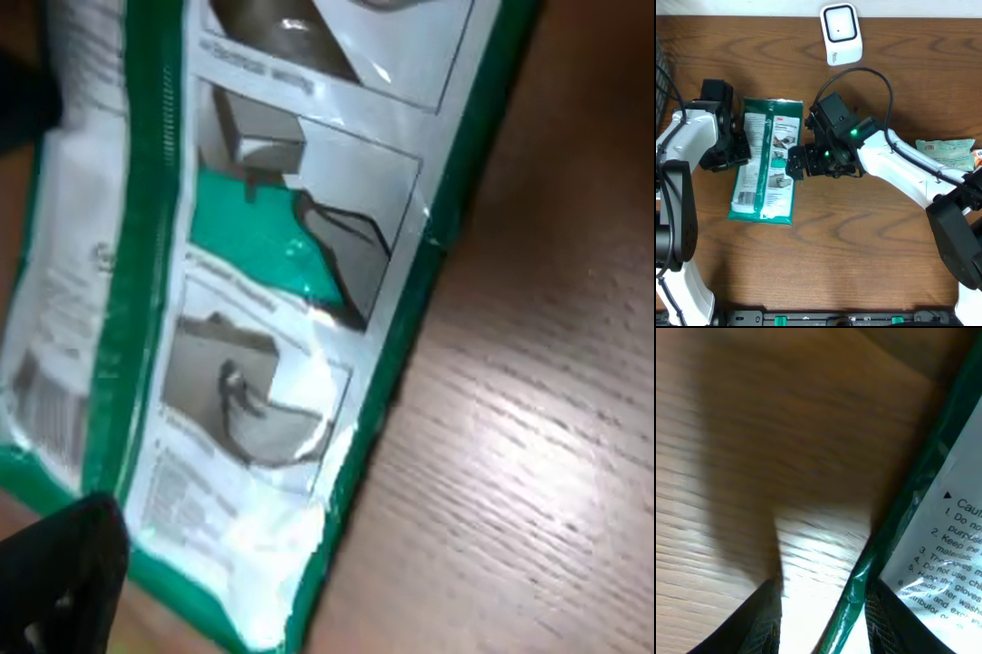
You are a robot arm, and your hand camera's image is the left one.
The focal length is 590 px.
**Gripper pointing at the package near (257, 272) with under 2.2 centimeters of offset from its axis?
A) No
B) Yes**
A

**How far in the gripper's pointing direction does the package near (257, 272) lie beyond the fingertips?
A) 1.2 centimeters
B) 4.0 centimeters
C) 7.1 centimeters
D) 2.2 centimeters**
C

